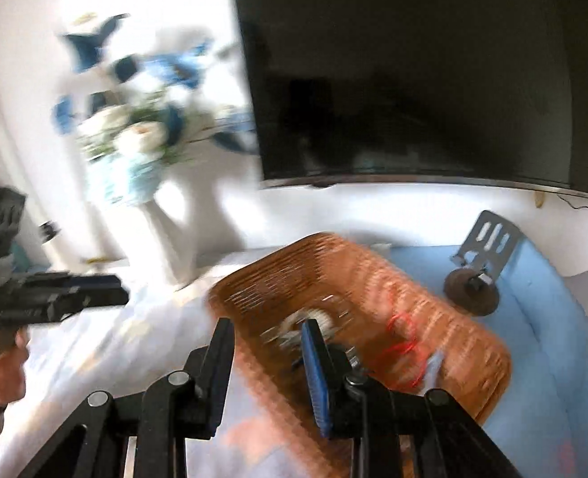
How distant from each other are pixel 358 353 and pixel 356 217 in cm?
21.8

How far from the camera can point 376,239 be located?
0.439m

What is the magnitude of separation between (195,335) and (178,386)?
280 mm

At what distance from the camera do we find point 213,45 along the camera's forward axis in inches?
11.47

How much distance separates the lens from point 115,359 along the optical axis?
0.935 ft

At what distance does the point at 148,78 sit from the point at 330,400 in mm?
433

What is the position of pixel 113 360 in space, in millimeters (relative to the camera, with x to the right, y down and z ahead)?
(-238, 161, 285)

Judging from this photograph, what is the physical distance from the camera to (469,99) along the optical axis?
0.218 meters

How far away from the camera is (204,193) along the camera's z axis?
0.413m

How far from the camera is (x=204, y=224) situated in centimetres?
44.3

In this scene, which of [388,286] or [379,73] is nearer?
[379,73]

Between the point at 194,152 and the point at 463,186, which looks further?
the point at 463,186

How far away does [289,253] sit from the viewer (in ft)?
1.139

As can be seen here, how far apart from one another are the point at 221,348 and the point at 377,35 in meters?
0.275

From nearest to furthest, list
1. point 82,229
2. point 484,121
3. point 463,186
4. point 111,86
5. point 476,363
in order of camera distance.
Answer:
point 476,363
point 484,121
point 111,86
point 463,186
point 82,229

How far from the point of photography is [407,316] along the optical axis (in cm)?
27.4

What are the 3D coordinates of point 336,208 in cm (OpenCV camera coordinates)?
(6.5, -4.7, 41.5)

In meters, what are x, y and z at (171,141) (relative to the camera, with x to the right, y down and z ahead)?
(-0.147, -0.121, 0.300)

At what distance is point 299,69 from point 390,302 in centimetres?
26.0

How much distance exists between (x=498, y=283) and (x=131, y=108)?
22.41 inches

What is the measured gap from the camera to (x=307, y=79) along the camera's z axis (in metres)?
0.230

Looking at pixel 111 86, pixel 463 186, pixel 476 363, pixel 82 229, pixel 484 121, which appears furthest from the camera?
pixel 82 229

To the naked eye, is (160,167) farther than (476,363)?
Yes
